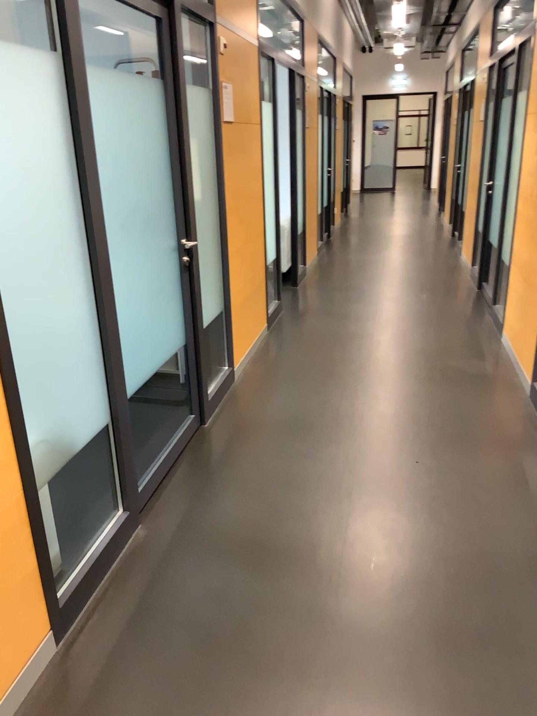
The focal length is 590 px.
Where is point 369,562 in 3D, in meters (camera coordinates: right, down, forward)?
(0.37, 0.78, 2.18)

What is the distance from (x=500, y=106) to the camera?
4.60 metres

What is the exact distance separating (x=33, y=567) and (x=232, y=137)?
285cm

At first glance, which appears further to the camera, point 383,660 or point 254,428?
point 254,428

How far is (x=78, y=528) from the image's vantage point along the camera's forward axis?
2.26 m

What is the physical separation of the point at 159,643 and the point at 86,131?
1644 mm

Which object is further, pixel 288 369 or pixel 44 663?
pixel 288 369

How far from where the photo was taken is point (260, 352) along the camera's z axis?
4332 mm

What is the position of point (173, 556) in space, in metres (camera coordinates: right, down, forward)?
(-0.36, 0.78, 2.24)

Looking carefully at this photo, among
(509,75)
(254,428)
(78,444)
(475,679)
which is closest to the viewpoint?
(475,679)

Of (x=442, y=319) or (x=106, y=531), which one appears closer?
(x=106, y=531)

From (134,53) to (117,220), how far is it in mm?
1919

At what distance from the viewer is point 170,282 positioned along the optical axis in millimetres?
2809

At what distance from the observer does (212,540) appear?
7.66 ft

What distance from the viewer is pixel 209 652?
1814mm

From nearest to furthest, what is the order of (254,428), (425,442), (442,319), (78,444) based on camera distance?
(78,444), (425,442), (254,428), (442,319)

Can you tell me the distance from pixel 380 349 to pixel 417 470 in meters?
1.66

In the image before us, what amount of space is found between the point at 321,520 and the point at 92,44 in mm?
3109

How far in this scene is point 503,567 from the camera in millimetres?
2139

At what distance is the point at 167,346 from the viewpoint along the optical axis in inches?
111

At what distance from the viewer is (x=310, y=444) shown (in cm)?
304

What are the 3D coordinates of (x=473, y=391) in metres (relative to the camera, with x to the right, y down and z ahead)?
(1.24, 0.25, 3.60)

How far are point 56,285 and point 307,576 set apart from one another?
132 cm
